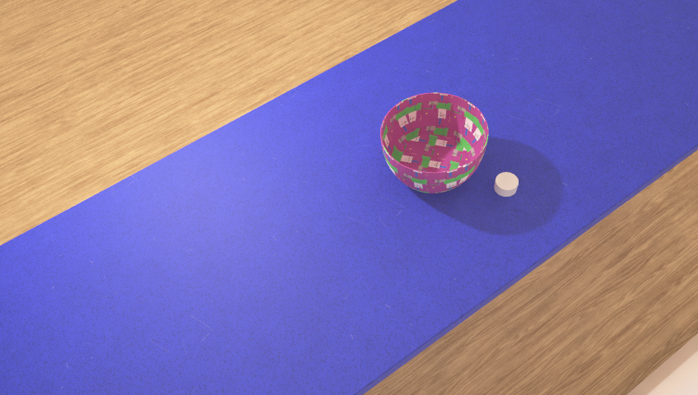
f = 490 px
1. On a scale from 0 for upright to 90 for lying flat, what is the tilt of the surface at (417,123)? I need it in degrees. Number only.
20
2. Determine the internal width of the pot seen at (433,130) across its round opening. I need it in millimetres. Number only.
186
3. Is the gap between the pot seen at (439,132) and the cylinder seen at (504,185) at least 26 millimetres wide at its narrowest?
yes
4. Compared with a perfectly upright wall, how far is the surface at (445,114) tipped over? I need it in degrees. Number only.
13
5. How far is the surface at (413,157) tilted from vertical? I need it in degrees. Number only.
90
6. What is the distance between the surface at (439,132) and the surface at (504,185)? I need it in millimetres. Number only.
178
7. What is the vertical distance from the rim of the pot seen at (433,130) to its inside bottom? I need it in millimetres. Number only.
91
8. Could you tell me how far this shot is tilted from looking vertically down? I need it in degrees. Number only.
35
